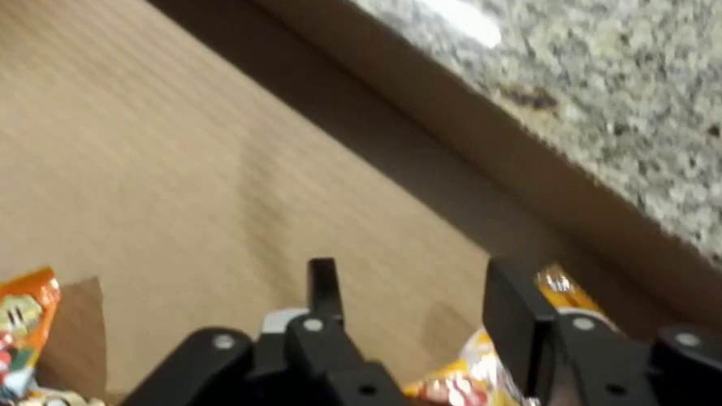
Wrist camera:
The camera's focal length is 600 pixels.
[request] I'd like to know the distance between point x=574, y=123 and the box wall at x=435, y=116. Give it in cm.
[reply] Just about 8.1 cm.
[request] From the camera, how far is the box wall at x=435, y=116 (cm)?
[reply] Roughly 28.6 cm from the viewpoint.
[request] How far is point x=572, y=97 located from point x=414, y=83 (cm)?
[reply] About 9.5 cm, straight-line.
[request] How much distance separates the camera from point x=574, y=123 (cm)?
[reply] Close to 31.8 cm.
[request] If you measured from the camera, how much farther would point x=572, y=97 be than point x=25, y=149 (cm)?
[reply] I'd say 7.1 cm.
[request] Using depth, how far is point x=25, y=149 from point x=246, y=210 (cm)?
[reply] I'd say 10.0 cm.
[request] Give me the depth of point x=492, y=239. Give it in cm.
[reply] Looks like 28.5 cm.
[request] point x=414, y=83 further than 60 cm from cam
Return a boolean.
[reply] false
